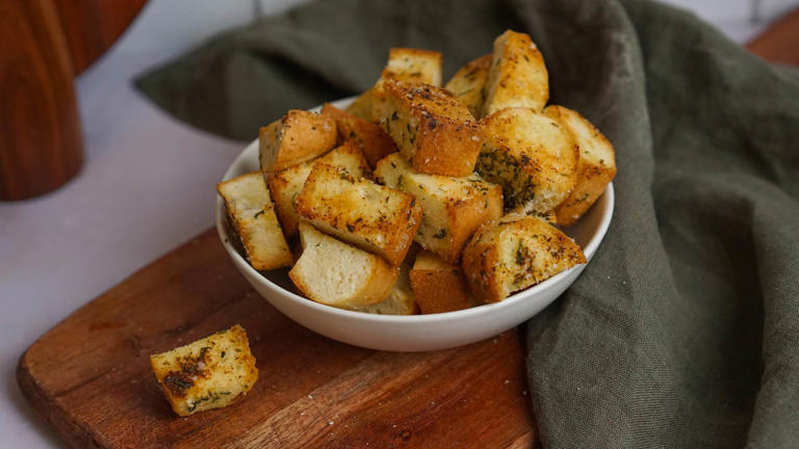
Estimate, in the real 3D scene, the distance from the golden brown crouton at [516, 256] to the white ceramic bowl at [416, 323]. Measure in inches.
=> 1.7 inches
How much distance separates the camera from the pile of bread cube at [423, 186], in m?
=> 0.464 metres
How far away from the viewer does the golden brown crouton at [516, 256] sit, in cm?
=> 45.0 centimetres
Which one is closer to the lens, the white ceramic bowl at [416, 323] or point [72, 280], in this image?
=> the white ceramic bowl at [416, 323]
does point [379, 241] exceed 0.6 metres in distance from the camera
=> no
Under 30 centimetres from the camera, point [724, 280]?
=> no
